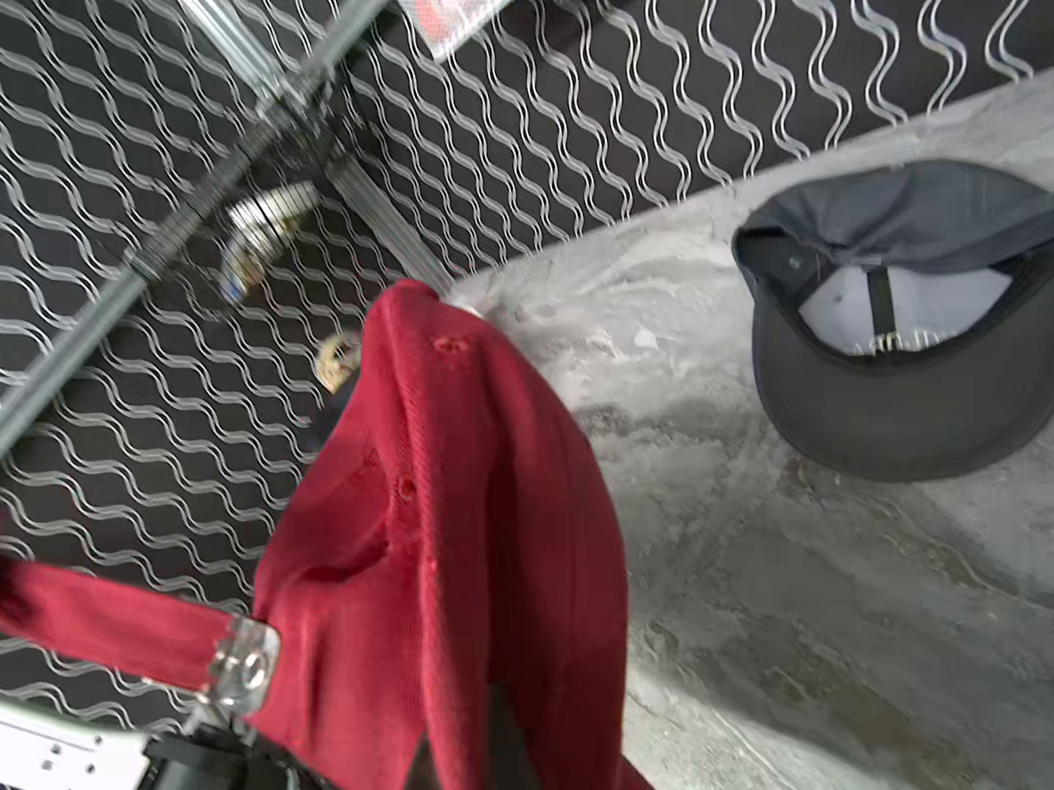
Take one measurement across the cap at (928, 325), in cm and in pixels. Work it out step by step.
True size: about 22.7 cm
Edges: (901, 165), (954, 475)
Size in the image = sqrt((954 - 901)^2 + (475 - 165)^2) = 314 px
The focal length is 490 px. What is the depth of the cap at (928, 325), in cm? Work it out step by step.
Depth = focal length * true size / size in the image = 490 * 22.7 / 314 = 35.4 cm
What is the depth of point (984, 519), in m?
0.283
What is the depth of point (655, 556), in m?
0.397
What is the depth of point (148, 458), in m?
0.682
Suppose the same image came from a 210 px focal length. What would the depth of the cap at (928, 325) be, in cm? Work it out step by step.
Depth = focal length * true size / size in the image = 210 * 22.7 / 314 = 15.2 cm
